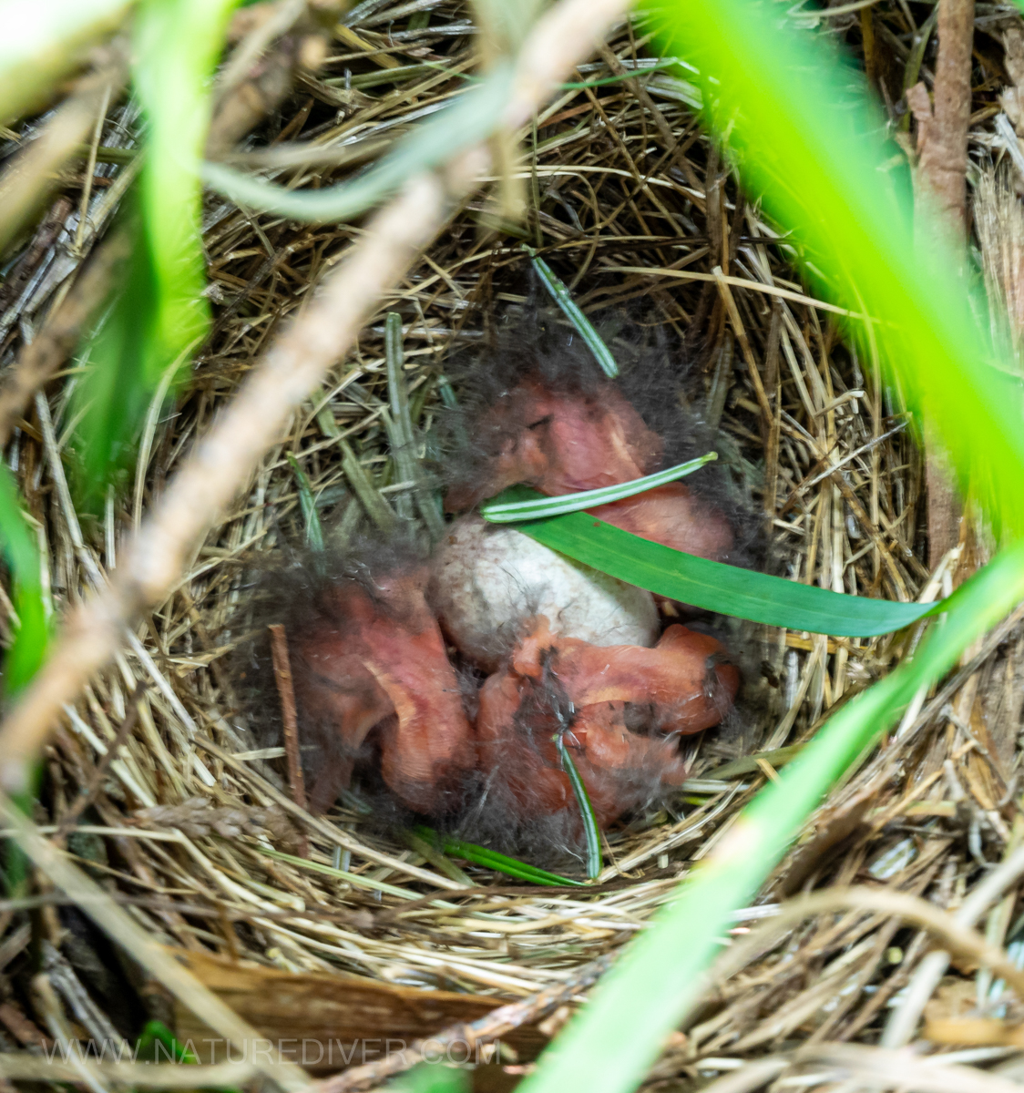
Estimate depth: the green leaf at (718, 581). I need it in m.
0.100 meters
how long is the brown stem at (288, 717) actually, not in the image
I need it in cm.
1.9 centimeters
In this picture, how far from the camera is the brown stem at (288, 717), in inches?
4.1 inches
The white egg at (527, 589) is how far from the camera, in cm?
10.9 centimeters
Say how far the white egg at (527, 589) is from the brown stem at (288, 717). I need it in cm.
2.3 centimeters
